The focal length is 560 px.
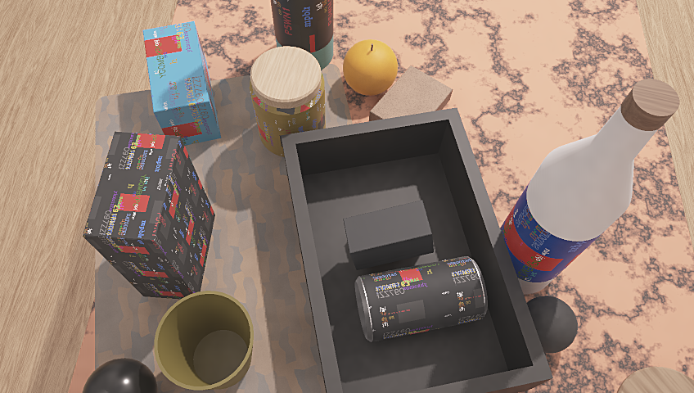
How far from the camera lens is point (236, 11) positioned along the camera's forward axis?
79.7 cm

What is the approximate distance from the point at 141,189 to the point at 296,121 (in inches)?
7.78

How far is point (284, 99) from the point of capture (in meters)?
0.587

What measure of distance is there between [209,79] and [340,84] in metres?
0.171

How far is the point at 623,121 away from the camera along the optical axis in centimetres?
38.0

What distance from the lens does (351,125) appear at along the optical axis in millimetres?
621

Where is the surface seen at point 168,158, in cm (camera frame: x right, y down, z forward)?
(-15.6, -3.3, 49.2)

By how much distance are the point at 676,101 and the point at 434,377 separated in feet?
1.127

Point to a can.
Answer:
(421, 298)

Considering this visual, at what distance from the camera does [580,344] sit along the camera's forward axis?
591 mm

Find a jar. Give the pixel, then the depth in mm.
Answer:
(286, 95), 589 mm

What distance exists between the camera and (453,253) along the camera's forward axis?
63.2cm

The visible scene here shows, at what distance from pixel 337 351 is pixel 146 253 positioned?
21.9 centimetres

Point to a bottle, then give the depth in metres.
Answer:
(583, 187), 0.433 metres

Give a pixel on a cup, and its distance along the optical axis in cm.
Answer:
(205, 341), 58.1 cm

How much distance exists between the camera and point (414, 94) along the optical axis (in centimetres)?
70.7

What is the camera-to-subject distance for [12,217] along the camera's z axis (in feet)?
4.546

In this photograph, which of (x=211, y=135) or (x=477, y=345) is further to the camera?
(x=211, y=135)

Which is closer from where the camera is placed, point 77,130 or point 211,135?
point 211,135

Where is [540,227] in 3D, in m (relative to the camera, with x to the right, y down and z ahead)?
(0.168, 0.027, 0.489)

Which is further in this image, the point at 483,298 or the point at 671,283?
the point at 671,283
